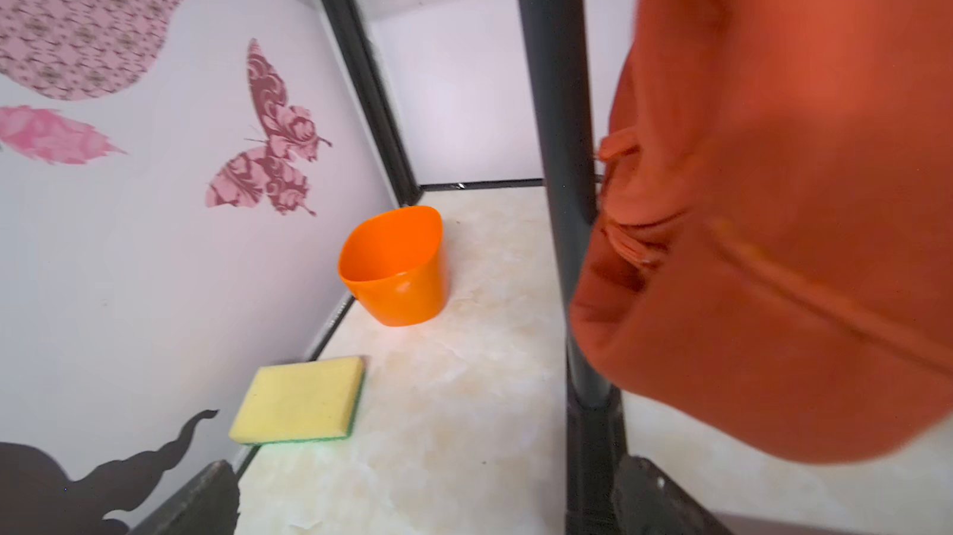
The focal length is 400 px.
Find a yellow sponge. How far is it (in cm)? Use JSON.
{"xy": [301, 399], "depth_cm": 36.0}
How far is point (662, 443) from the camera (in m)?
0.26
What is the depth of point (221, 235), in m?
0.40
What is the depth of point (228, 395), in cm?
40.7
